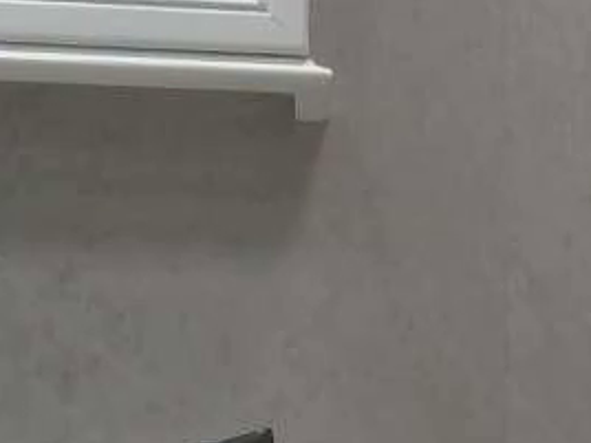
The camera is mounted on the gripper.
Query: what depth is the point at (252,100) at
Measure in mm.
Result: 770 mm.
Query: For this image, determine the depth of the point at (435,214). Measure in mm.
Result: 754 mm.
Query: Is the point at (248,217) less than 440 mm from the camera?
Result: No.
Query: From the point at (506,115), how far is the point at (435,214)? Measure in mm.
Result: 111 mm.
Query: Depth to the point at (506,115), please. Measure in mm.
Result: 759 mm.
